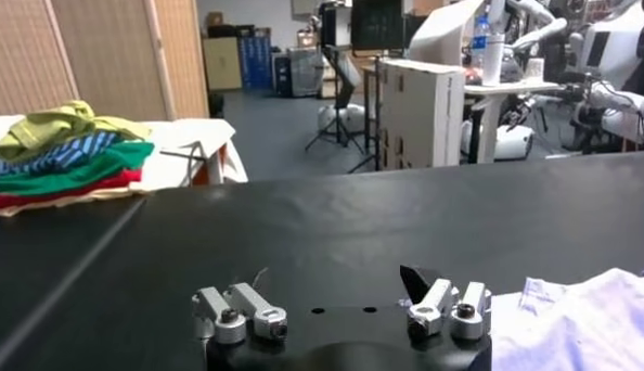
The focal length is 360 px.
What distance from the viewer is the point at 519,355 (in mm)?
217

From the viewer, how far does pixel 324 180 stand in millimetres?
612

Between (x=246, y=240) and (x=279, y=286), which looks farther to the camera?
(x=246, y=240)

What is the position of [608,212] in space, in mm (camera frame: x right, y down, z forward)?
(382, 35, 468)

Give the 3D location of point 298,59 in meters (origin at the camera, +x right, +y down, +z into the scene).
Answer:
(-0.397, -2.154, 6.104)

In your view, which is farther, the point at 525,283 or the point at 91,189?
the point at 91,189

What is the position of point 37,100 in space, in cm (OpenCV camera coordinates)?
(-148.9, -44.5, 185.3)

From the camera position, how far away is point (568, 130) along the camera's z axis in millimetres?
3535

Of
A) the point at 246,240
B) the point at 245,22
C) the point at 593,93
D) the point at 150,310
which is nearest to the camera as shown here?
the point at 150,310

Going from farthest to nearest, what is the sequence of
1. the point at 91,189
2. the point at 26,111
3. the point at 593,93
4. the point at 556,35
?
the point at 556,35 → the point at 26,111 → the point at 593,93 → the point at 91,189

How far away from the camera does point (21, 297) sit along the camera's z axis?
371mm

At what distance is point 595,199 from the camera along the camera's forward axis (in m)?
0.50

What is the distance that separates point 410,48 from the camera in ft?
9.46

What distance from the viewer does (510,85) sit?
4.696 ft

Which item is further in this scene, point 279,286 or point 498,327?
point 279,286

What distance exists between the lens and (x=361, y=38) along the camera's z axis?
84.32 inches

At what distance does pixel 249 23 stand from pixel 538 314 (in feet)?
25.32

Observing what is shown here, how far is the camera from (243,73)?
7530 mm

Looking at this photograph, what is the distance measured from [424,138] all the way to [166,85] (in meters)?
1.40

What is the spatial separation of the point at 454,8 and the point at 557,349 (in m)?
2.77

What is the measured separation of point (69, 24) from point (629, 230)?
235.2 cm

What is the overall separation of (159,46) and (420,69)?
53.06 inches

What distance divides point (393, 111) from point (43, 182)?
1.50 metres
